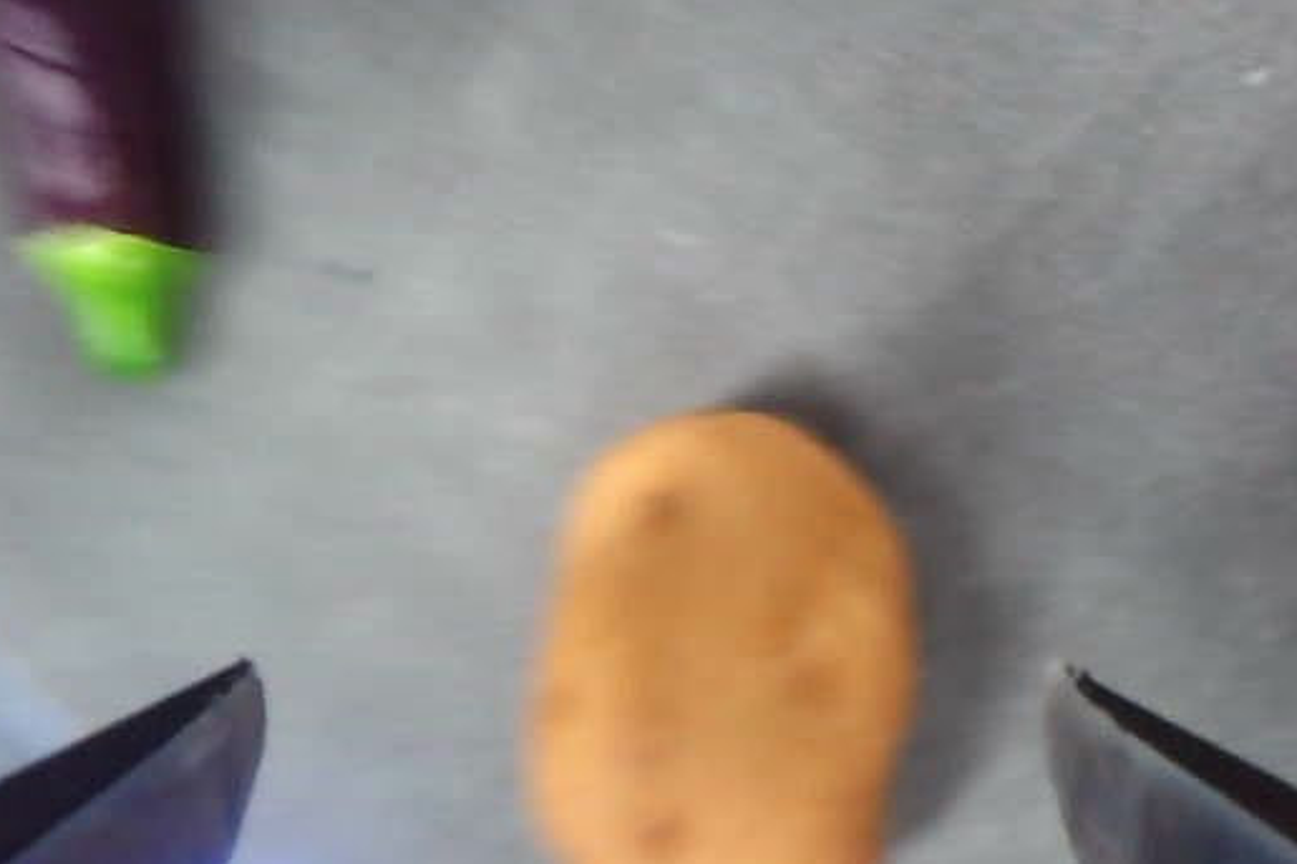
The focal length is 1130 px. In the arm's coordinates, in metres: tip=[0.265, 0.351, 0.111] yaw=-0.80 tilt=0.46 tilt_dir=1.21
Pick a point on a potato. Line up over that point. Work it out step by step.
Potato: pixel (724, 688)
Spot straight below the gripper: (743, 686)
Error right in the picture ≈ -0.003 m
Error up in the picture ≈ 0.000 m
Picture right, in the arm's axes = (cos(yaw), sin(yaw)) = (cos(-0.80), sin(-0.80)) = (0.697, -0.717)
Picture up, in the arm's axes = (-sin(yaw), cos(yaw)) = (0.717, 0.697)
Move = error right × picture right + error up × picture up = -0.003 × (0.697, -0.717) + 0.000 × (0.717, 0.697) = (-0.002, 0.002) m
Goal = tip + move = (0.265, 0.351) + (-0.002, 0.002) = (0.263, 0.353) m
Distance to move = √((-0.002)² + 0.002²) = 0.003 m
Lined up before the move (within 0.02 m)? 0.003 < 0.02, so yes
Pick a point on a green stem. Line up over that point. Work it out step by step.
Green stem: pixel (122, 295)
Spot straight below the gripper: (743, 686)
Error right in the picture ≈ -0.135 m
Error up in the picture ≈ 0.069 m
Picture right, in the arm's axes = (cos(yaw), sin(yaw)) = (cos(-0.80), sin(-0.80)) = (0.697, -0.717)
Picture up, in the arm's axes = (-sin(yaw), cos(yaw)) = (0.717, 0.697)
Move = error right × picture right + error up × picture up = -0.135 × (0.697, -0.717) + 0.069 × (0.717, 0.697) = (-0.045, 0.145) m
Goal = tip + move = (0.265, 0.351) + (-0.045, 0.145) = (0.220, 0.496) m
Distance to move = √((-0.045)² + 0.145²) = 0.152 m
Lined up before the move (within 0.02 m)? 0.152 ≥ 0.02, so no
